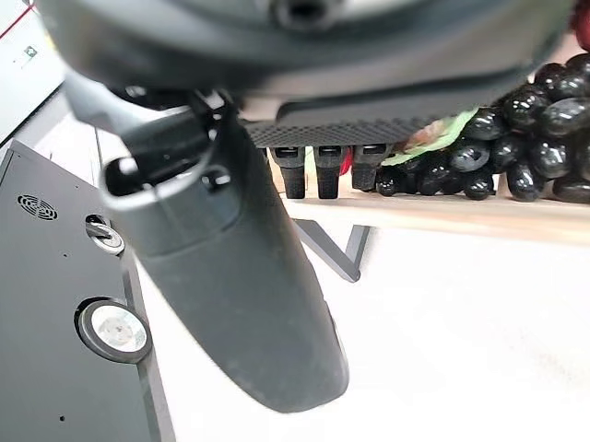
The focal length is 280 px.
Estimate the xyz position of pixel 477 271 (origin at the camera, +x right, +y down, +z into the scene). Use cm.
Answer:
(29.9, 6.8, 45.4)

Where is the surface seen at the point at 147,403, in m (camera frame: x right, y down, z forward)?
(-0.325, 0.387, 0.617)

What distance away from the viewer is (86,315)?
681mm

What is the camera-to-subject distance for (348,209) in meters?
0.157

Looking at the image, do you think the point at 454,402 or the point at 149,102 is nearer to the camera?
the point at 149,102

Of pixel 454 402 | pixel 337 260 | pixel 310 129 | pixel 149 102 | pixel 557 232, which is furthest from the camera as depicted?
pixel 337 260

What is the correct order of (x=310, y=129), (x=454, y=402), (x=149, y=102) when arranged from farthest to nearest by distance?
(x=454, y=402) → (x=310, y=129) → (x=149, y=102)

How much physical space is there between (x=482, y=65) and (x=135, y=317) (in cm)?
94.3

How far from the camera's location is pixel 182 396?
0.615 m

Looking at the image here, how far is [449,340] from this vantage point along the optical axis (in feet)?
1.415

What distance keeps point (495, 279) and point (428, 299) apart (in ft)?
0.340

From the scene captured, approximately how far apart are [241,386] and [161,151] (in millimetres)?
72

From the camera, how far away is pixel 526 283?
41.6 centimetres

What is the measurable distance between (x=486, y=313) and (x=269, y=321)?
18.63 inches

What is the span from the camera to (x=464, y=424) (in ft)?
1.242

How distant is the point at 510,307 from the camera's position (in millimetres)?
413

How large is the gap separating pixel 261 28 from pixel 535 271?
53.4 centimetres

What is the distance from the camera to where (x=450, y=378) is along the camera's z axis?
0.410m

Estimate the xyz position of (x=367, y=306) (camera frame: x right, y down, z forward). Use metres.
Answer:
(0.136, 0.143, 0.516)

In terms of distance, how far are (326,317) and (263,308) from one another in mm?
26

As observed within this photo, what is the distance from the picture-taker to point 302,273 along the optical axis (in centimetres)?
7.8

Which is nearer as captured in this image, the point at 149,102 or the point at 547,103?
the point at 149,102

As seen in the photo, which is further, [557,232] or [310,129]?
[557,232]
